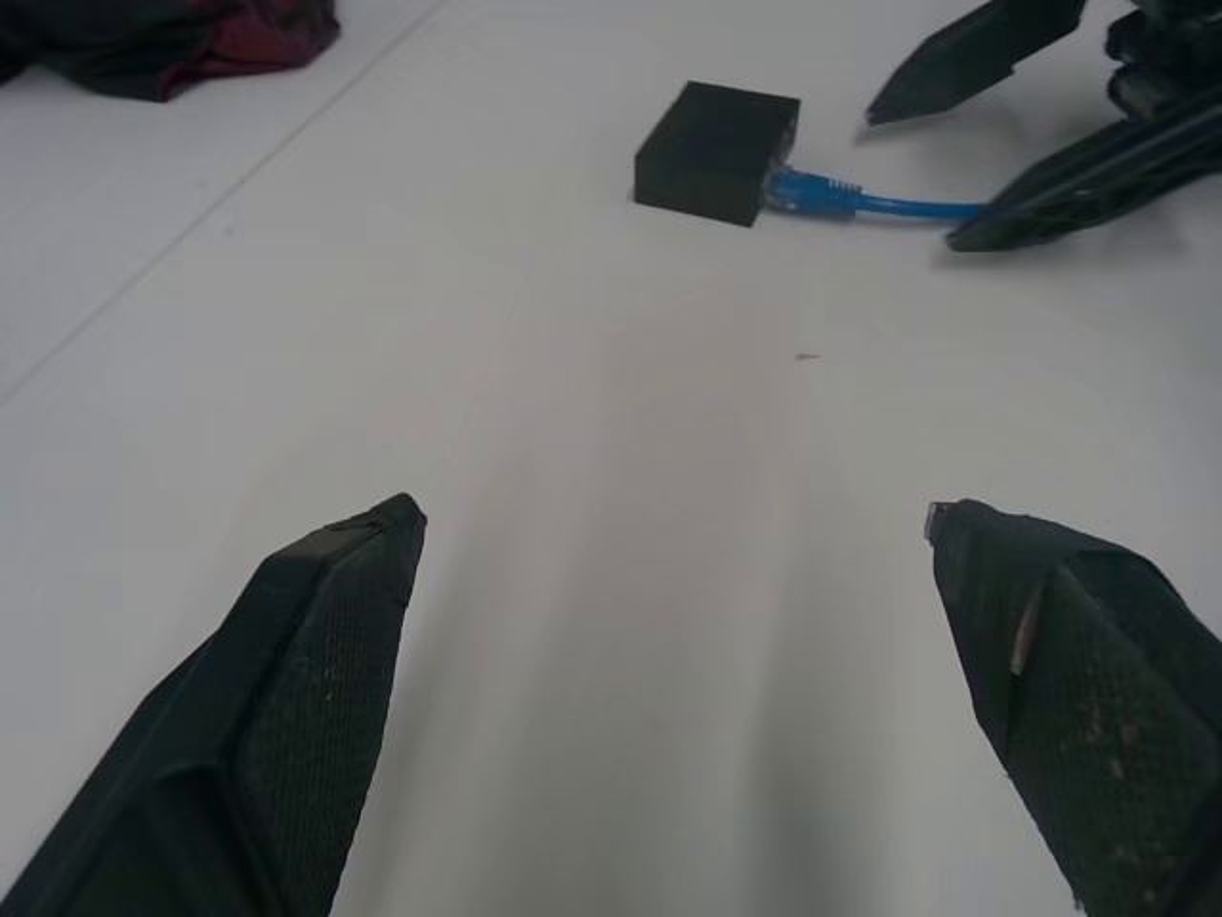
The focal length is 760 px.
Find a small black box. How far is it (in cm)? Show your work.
Pixel: (707, 161)
Edges: (650, 136), (775, 164)
Span in the image = √((775 − 650)² + (164 − 136)²) = 128 px
Physical span ≈ 4.5 cm
Depth = focal length × physical span ÷ span in the image = 760 × 4.5 ÷ 128 = 26.7 cm
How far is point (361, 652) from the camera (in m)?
0.081
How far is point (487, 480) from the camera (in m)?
0.190
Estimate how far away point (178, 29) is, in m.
0.325
